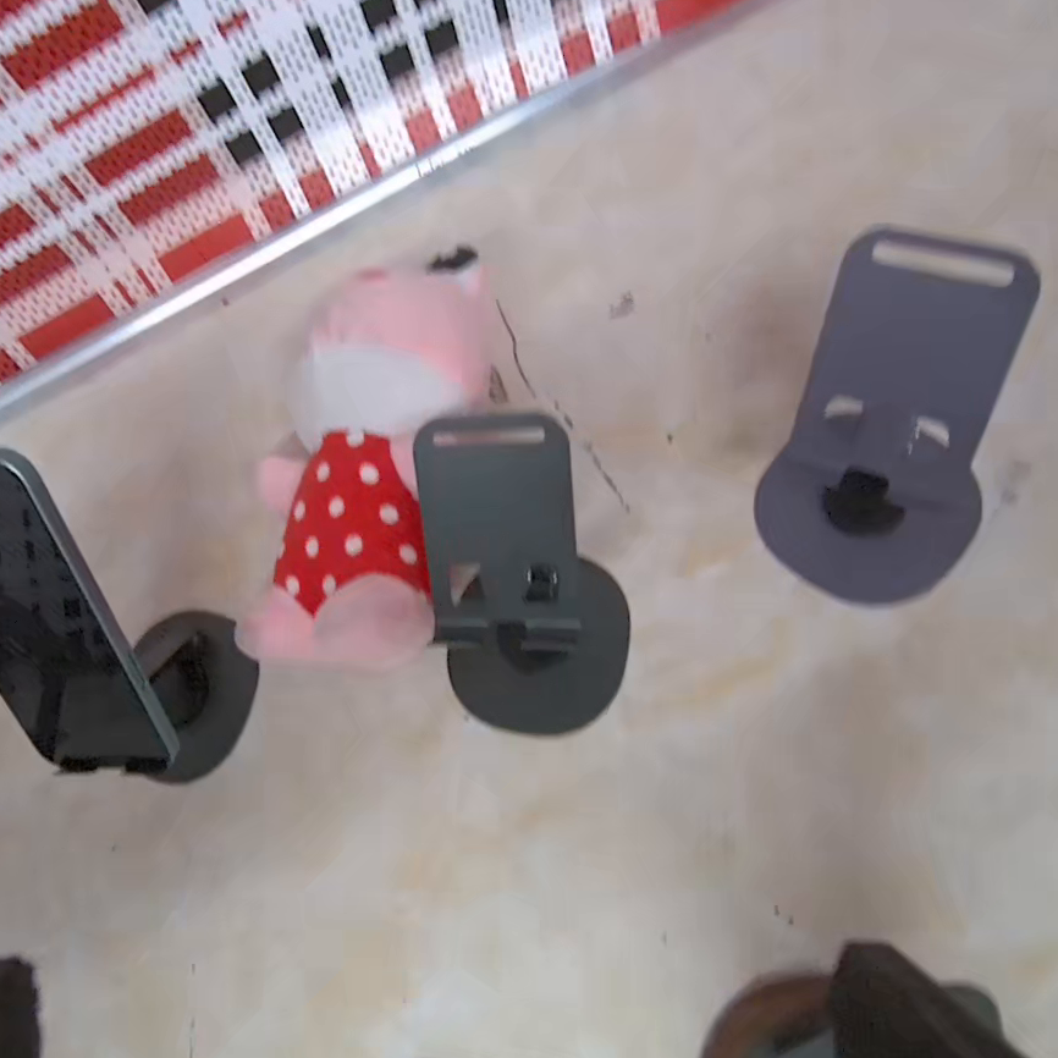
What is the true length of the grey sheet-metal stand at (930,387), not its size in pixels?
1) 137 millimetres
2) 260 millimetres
1)
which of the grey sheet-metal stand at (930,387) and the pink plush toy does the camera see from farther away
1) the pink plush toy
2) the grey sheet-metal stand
1)
